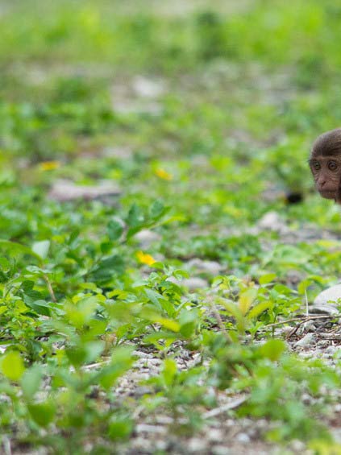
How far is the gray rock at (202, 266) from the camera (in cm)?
1462.5
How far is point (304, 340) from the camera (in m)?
10.81
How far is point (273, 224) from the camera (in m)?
17.52
